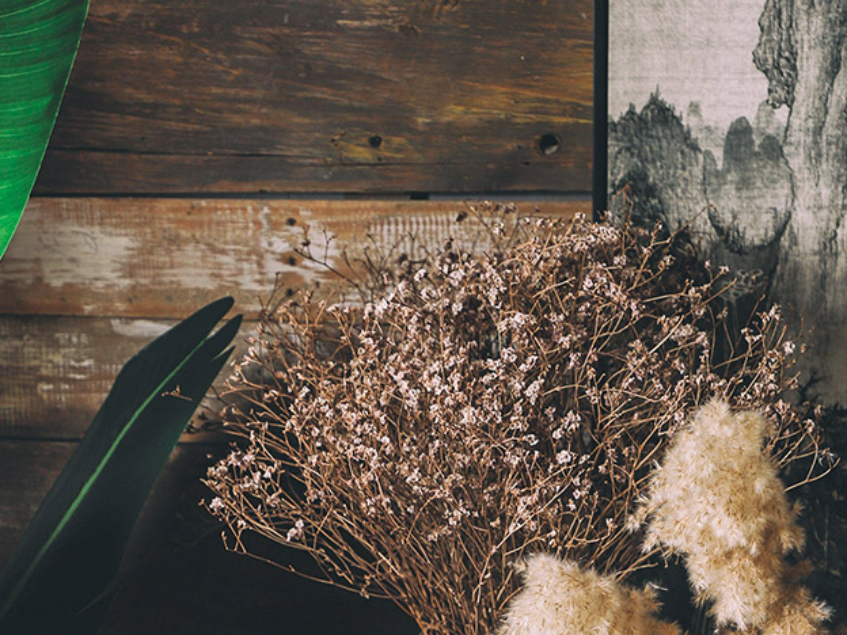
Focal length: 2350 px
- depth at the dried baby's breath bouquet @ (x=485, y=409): 60.7 in.
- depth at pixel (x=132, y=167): 72.6 in.
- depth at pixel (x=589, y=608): 56.1 in.
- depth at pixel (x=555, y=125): 70.4 in.
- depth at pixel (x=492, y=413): 60.6 in.
